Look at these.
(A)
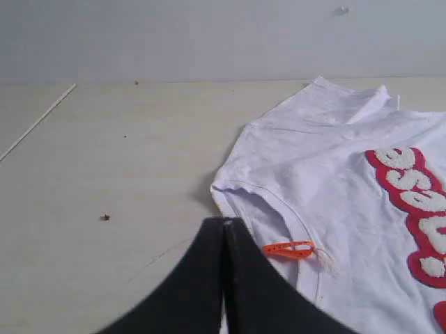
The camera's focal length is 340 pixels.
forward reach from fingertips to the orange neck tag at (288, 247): 171 millimeters.
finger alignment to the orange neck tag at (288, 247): 61 millimeters right / 128 millimeters down.
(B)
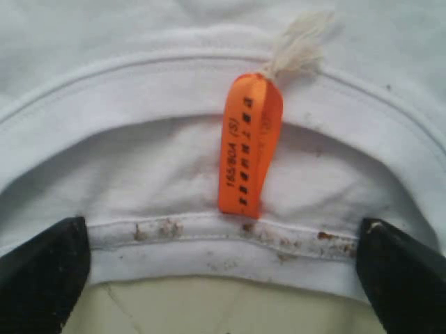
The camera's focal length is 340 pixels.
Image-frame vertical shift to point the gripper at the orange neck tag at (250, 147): Up.
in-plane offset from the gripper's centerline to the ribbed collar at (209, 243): 6 millimeters left / 4 millimeters down.
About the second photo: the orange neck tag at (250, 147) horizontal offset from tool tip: 7 millimeters right.
